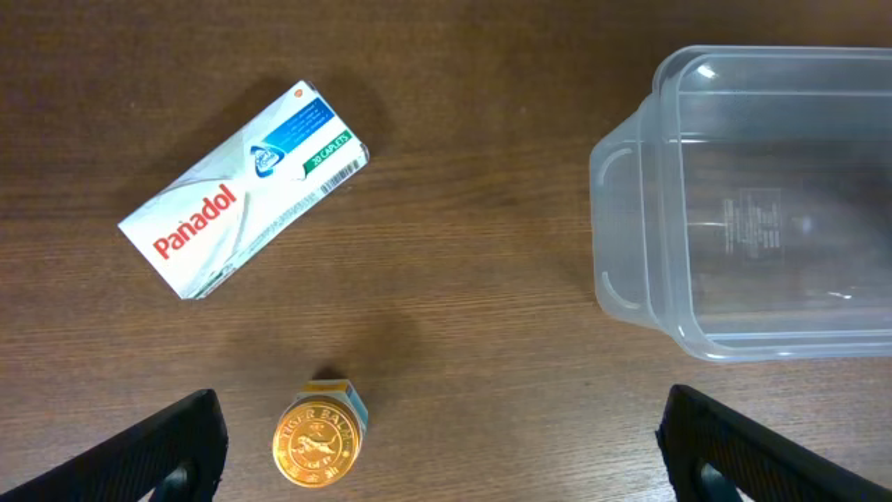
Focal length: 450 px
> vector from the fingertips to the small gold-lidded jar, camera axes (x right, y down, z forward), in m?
(-0.056, 0.047, 0.108)
